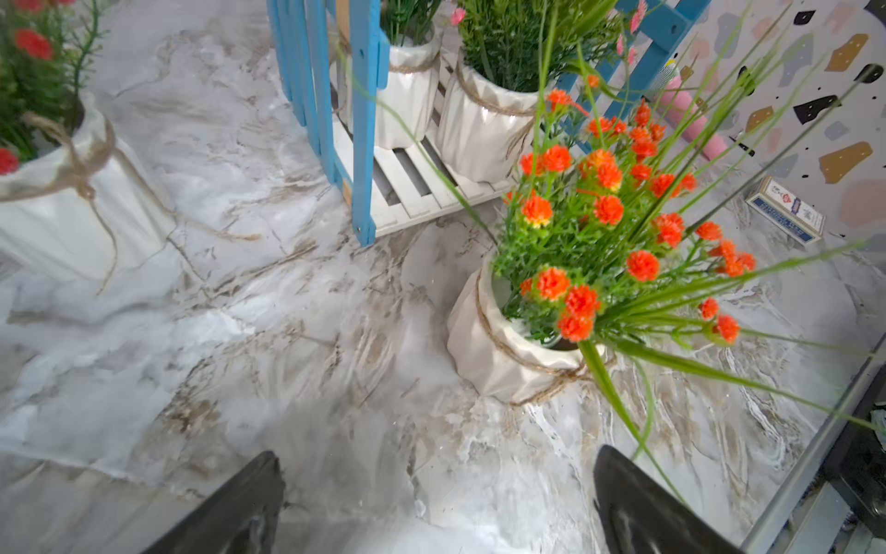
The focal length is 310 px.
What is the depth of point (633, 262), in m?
0.11
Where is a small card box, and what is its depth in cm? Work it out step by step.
Location: (787, 211)
Edges: (777, 226), (798, 198)
Apparent size = sqrt((798 - 777)^2 + (226 - 198)^2) = 35 px
Real size ≈ 5.0 cm
Depth = focal length * real size / apparent size = 310 * 5.0 / 35 = 44.3 cm
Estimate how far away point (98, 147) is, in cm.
16.8
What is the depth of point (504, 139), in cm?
26.1
